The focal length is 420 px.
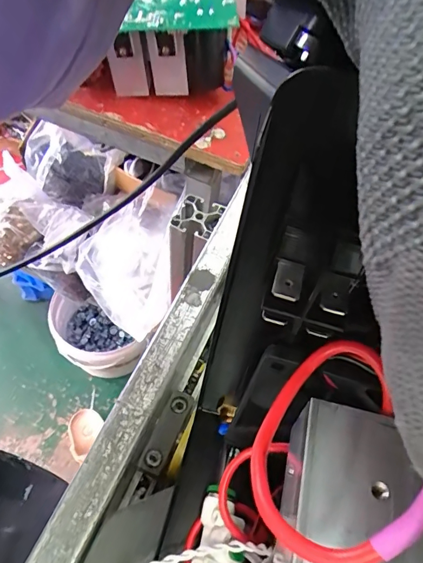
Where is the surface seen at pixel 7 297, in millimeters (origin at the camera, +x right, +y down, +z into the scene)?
(-563, 44, 1159)

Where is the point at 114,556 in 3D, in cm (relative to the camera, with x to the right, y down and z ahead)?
(-4.6, 13.2, 20.1)

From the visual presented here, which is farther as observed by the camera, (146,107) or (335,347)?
(146,107)

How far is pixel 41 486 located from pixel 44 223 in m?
0.454

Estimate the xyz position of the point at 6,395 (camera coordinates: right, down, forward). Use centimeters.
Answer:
(-48.8, 27.3, 99.9)

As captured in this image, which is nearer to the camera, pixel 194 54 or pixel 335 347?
pixel 335 347

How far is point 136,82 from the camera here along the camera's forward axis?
0.403 metres

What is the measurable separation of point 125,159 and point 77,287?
0.248 m

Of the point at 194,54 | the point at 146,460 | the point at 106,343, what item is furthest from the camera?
the point at 106,343

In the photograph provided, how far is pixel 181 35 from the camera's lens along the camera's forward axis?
0.360 metres

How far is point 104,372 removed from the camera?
1.056 m

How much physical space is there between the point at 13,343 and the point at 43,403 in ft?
0.653

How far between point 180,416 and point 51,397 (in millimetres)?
850

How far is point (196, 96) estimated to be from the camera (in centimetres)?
41.0

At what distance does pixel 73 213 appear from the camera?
69.5 centimetres

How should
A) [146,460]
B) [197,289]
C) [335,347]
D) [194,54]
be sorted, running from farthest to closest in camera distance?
1. [194,54]
2. [197,289]
3. [146,460]
4. [335,347]

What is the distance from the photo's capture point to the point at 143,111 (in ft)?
1.365

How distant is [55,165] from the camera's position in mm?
718

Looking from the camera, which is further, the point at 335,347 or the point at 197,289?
the point at 197,289

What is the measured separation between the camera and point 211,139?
39.4 cm

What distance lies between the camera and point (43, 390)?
1026 millimetres

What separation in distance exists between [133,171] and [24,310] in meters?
0.624
